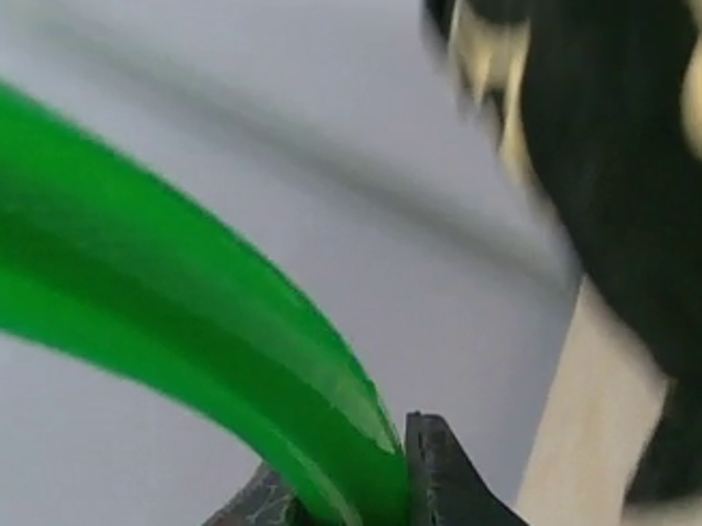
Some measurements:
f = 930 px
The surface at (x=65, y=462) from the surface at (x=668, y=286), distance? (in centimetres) Around 52.6 centimetres, point to point.
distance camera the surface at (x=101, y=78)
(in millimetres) Roughly 900 millimetres.
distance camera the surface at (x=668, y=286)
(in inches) About 17.8 inches from the camera.
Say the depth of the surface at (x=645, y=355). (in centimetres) 52.8 centimetres.
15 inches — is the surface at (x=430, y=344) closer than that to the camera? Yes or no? no
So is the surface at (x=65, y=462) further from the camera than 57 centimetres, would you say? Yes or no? yes
